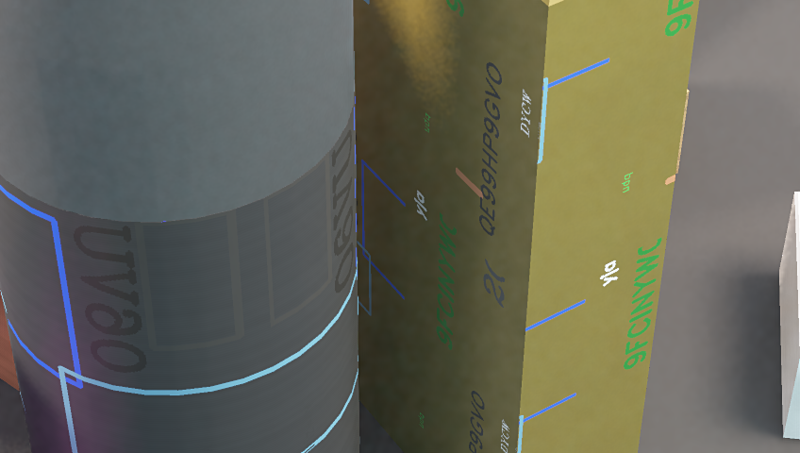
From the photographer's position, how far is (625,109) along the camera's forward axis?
0.400 metres

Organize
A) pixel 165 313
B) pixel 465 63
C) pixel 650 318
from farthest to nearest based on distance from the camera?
pixel 650 318 > pixel 465 63 > pixel 165 313

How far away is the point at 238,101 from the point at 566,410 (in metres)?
0.143

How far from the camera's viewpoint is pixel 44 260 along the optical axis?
1.238ft

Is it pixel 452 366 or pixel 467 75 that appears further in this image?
pixel 452 366

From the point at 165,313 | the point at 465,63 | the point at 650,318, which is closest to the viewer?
the point at 165,313

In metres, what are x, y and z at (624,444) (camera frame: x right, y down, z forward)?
(0.055, 0.053, 0.481)

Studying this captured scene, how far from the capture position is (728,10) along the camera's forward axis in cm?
65.6

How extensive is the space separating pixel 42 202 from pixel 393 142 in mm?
106

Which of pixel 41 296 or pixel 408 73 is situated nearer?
pixel 41 296

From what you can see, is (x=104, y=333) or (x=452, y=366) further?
(x=452, y=366)

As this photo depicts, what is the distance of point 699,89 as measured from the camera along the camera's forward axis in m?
0.626

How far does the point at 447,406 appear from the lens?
47.9 cm

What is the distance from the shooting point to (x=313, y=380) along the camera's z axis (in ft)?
1.352

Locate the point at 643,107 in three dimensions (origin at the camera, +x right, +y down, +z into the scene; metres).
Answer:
(0.050, -0.024, 0.403)

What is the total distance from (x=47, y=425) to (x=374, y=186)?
99 millimetres

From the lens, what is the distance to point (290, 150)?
36.4 centimetres

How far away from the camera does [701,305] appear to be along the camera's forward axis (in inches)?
21.92

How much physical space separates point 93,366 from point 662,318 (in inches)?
8.24

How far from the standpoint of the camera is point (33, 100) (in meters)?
0.348

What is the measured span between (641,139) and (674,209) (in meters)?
0.180

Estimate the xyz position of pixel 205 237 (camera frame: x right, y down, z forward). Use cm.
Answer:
(-3.6, 0.2, 36.7)

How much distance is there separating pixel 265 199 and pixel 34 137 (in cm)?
4.4
